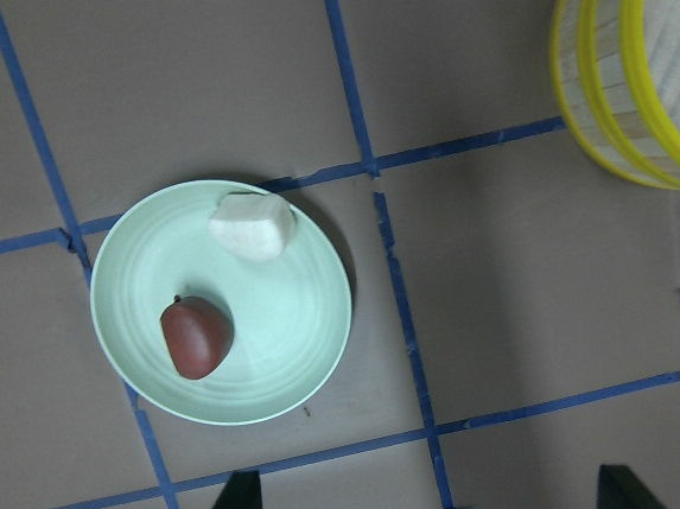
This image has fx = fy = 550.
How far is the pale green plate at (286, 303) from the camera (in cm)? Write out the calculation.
Actual size ≈ 19.9 cm
Opposite edges: (106, 239), (335, 367)
Size in the image = √((335 − 106)² + (367 − 239)²) = 262 px
Distance = focal length × actual size ÷ size in the image = 550 × 19.9 ÷ 262 = 41.8 cm
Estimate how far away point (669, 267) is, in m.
0.467
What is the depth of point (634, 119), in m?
0.332
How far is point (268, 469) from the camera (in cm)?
49.1
